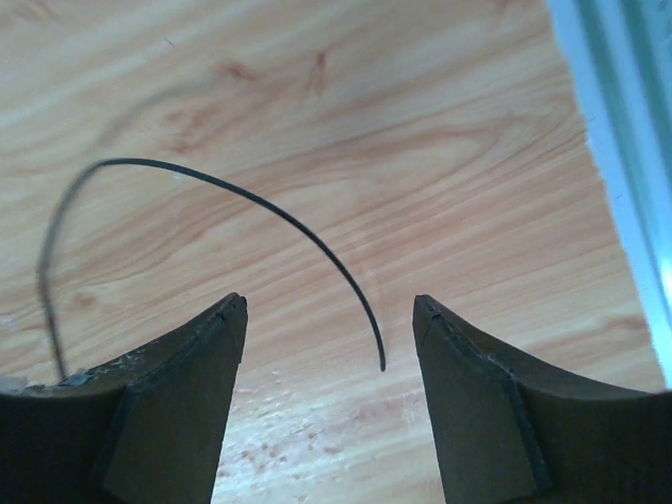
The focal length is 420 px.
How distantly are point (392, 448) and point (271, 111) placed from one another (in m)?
0.185

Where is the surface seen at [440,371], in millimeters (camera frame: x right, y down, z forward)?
(29, 33, 114)

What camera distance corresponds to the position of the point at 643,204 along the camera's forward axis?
212 millimetres

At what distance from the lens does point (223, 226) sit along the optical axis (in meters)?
0.206

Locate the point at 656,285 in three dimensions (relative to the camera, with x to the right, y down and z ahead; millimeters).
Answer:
(169, 17, 218)

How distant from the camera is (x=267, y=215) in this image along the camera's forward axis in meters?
0.204

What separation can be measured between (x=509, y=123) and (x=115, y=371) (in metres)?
0.186

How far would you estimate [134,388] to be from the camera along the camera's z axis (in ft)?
0.224

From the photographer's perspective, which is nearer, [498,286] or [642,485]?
[642,485]

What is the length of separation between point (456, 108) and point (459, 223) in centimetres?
5.4

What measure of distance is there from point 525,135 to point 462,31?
5.5 cm

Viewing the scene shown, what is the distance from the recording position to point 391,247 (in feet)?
0.669

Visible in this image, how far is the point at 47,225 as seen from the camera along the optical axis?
209mm

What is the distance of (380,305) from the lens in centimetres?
20.9

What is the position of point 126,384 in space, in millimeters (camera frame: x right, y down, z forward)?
(-36, 22, 70)

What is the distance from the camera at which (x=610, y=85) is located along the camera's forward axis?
203mm

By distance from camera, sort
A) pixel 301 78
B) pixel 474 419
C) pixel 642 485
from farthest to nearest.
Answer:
1. pixel 301 78
2. pixel 474 419
3. pixel 642 485

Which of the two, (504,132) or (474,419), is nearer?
(474,419)

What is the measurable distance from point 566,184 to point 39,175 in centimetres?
25.8

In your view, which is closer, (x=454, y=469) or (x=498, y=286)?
(x=454, y=469)

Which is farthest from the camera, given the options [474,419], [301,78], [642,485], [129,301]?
[129,301]

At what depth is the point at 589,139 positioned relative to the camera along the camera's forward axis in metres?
0.193

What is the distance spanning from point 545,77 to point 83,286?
0.818 feet
